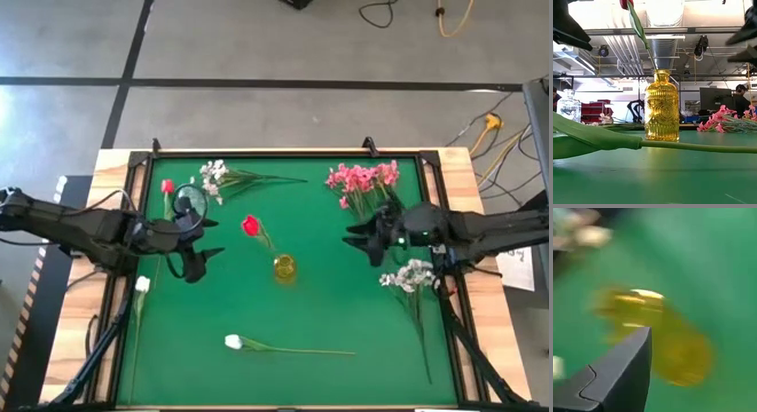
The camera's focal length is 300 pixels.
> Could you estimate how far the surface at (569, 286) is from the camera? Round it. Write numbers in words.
sixty centimetres
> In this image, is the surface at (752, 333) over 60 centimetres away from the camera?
no
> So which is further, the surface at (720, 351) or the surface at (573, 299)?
the surface at (573, 299)
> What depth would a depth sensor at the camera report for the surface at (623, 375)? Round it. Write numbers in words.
seven centimetres
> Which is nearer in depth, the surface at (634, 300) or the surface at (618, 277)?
the surface at (634, 300)
